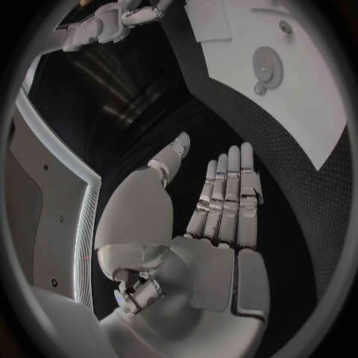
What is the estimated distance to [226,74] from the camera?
7.40 inches

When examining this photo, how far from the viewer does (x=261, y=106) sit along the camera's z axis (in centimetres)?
14.3

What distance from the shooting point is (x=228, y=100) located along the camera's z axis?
0.252m

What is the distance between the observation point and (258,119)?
0.173 m

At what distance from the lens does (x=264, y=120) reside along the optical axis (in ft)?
0.519

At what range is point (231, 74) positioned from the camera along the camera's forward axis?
0.569 feet

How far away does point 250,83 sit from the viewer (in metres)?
0.140

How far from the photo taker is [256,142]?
0.217m

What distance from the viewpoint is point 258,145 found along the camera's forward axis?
0.214 meters
